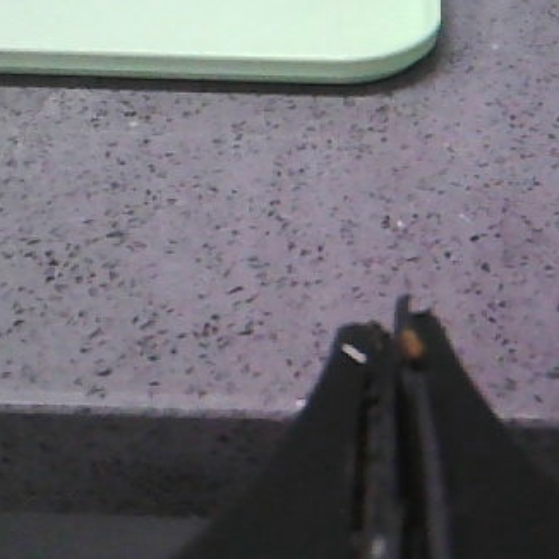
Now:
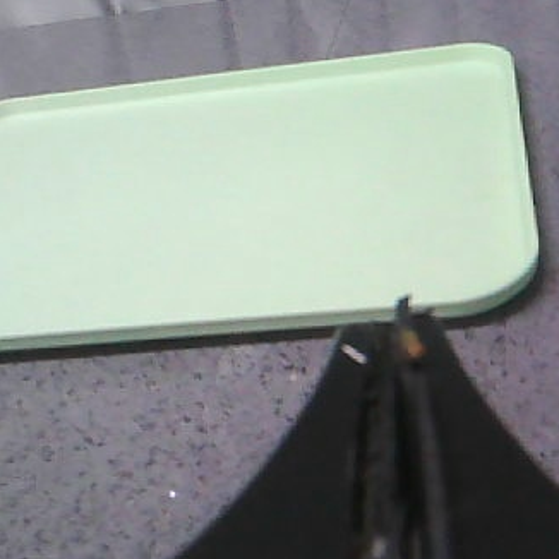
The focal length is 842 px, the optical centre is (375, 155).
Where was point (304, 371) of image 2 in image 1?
[147, 119]
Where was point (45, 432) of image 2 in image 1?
out of view
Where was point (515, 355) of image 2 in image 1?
[398, 125]
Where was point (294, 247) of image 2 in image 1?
[156, 2]
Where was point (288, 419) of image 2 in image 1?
[121, 161]
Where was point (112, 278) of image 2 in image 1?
out of view
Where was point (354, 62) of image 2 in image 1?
out of view
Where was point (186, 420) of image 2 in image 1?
out of view
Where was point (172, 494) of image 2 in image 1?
out of view
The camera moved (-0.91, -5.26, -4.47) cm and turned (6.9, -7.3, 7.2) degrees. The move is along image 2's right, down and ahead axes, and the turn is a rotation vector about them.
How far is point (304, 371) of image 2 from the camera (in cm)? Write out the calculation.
Same point in image 1: (147, 119)
Lens distortion: small
Without the rotation = (147, 119) rotated by (-6.9, 7.3, -7.2) degrees = (262, 242)
Disparity in y = 242 - 371 = -129 px
Pixels from centre = 242 - 155 = 87 px
Depth = (focal length · move down - pixels from centre · move ahead) / disparity = (842 · (-5.26) - 87 · (-4.47)) / (-129) = (-4428.92 - (-388.89)) / (-129) = -4040.03 / (-129) = 31.3 cm
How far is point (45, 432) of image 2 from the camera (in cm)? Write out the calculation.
Same point in image 1: out of view, so can't triangulate
Depth by eye ≈ 30.9 cm
